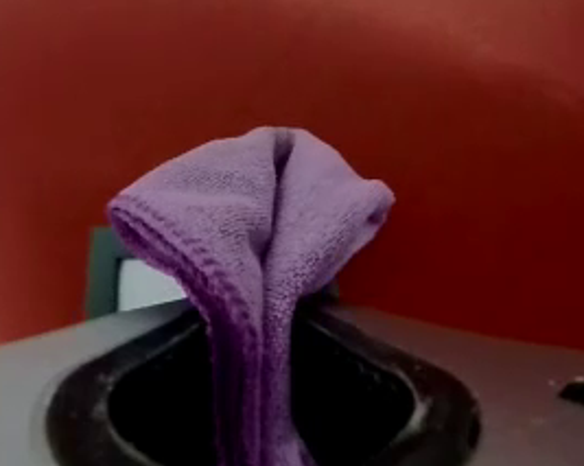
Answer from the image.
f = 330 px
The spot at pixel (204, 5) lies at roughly 0.192 m from the camera.
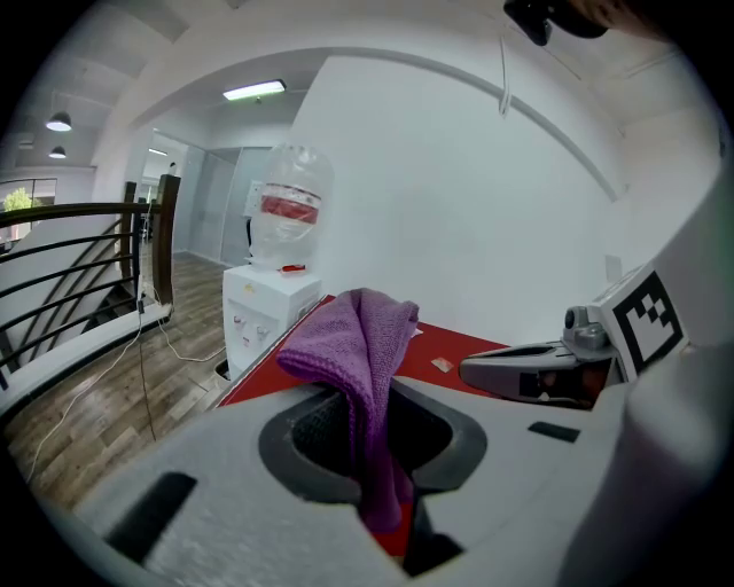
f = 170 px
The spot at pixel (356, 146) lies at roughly 0.659 m from the camera.
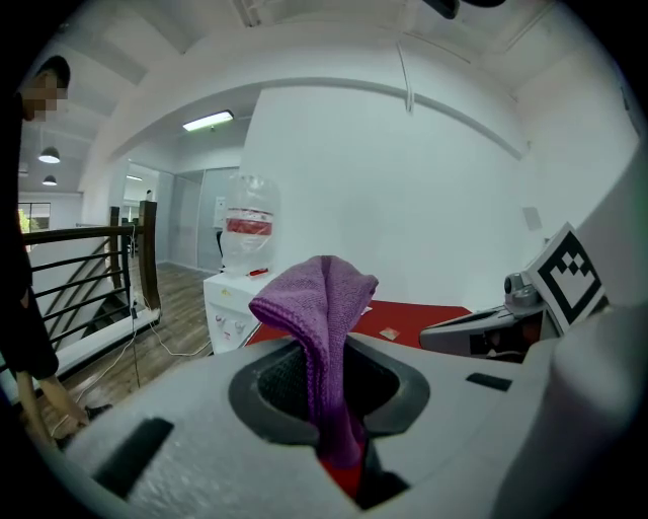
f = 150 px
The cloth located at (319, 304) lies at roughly 0.095 m from the camera.
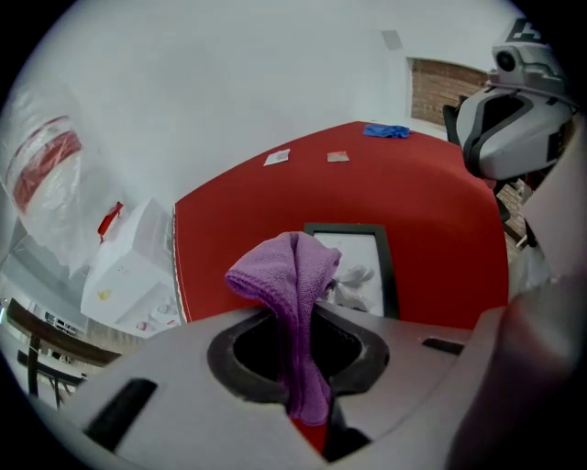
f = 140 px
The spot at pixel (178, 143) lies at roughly 0.330 m from the camera.
